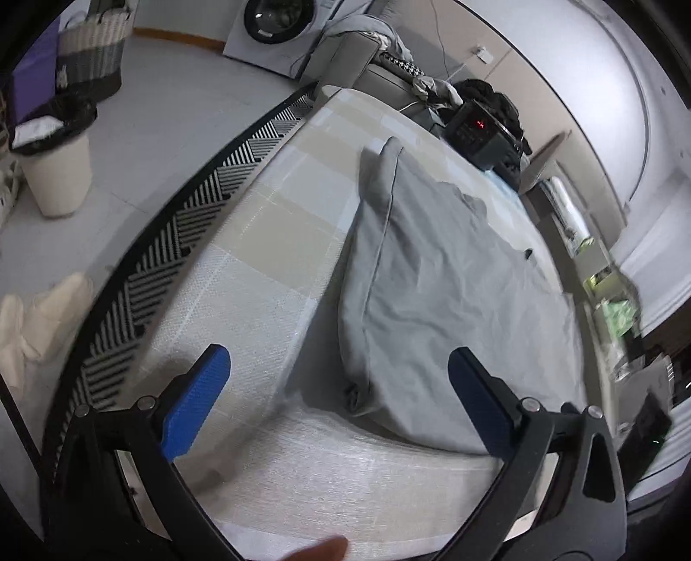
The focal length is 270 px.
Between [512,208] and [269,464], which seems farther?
[512,208]

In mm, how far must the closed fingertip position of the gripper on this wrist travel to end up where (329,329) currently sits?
31

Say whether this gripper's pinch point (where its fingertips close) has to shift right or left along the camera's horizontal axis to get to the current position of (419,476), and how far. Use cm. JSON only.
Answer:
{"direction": "right", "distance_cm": 5.3}

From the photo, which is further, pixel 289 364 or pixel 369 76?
pixel 369 76

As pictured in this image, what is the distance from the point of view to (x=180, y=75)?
1.195 m

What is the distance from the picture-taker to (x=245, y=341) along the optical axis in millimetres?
133

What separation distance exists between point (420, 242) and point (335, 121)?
191mm

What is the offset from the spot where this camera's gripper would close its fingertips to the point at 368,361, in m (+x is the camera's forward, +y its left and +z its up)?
(0.024, -0.018, -0.019)

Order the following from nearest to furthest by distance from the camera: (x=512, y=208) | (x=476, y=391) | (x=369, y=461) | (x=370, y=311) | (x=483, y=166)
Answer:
(x=476, y=391) → (x=369, y=461) → (x=370, y=311) → (x=512, y=208) → (x=483, y=166)

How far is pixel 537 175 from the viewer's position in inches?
92.35

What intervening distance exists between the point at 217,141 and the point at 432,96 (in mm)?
1367

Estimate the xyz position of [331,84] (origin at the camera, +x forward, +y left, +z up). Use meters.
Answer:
(1.449, 0.060, 1.256)

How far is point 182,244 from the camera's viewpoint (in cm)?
74.4

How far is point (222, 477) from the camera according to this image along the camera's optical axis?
0.091 m

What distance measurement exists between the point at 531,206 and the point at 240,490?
3243mm

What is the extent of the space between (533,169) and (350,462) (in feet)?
11.550

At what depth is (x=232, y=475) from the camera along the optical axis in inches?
3.69

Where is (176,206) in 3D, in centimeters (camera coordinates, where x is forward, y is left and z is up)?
(79.5, 58.1, 23.9)

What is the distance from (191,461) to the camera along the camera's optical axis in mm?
89

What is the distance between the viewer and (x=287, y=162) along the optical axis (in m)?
0.219

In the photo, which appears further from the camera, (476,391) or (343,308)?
(343,308)

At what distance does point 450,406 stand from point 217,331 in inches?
6.51

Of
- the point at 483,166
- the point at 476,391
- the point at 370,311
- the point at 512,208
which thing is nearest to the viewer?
the point at 476,391

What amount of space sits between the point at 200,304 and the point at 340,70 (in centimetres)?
179.0

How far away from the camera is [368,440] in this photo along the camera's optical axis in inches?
5.29

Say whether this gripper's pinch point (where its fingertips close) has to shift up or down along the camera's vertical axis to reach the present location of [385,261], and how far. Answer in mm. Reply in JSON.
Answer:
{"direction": "up", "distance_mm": 44}

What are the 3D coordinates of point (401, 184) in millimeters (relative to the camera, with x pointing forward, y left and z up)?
(283, -69, 100)
